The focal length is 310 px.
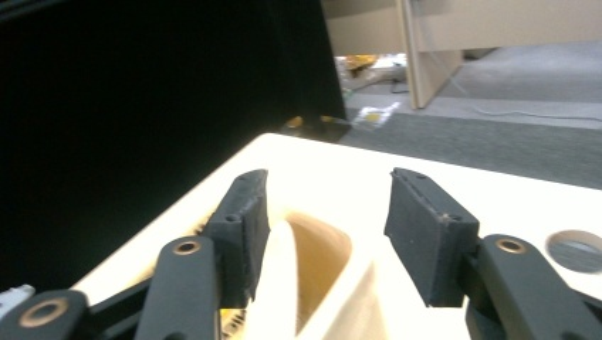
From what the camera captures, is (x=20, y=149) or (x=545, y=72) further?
(x=545, y=72)

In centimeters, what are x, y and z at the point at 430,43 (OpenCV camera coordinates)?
(64.0, -62.8, 149.5)

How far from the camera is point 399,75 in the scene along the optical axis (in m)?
2.095

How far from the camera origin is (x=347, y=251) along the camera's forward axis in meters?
0.200

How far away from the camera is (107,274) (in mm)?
485

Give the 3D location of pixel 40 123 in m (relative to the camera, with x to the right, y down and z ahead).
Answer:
(-0.815, -0.150, 0.960)

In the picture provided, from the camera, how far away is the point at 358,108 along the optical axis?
1.981 metres

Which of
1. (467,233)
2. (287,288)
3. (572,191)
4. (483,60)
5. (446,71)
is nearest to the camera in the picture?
(467,233)

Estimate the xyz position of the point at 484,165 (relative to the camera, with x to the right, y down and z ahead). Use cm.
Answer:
(76.0, -2.7, 125.8)

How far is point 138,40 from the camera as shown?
1.111 m

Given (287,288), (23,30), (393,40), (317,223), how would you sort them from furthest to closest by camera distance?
(393,40)
(23,30)
(317,223)
(287,288)

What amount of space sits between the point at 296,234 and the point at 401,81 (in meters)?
2.051

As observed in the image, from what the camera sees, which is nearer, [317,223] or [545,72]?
[317,223]

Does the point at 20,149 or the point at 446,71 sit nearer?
the point at 20,149

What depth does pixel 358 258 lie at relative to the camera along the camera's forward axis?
0.170 metres

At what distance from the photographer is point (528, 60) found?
1.780 meters

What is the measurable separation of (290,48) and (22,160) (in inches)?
43.89

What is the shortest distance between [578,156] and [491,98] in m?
0.565

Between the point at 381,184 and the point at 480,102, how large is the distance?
1488 millimetres

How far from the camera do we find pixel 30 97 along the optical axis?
93.3 centimetres

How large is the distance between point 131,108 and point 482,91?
1725 mm

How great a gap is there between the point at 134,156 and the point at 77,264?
1.419ft

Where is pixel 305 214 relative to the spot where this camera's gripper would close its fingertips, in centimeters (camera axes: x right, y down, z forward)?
(-0.5, 2.3, 10.9)

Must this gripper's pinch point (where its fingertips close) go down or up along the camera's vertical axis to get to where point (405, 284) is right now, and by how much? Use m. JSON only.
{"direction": "down", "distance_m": 0.105}

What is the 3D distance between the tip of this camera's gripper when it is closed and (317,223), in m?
0.106

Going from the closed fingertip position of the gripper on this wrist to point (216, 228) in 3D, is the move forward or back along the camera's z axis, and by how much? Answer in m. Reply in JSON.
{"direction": "back", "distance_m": 0.038}

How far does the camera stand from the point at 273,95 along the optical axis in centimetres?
158.2
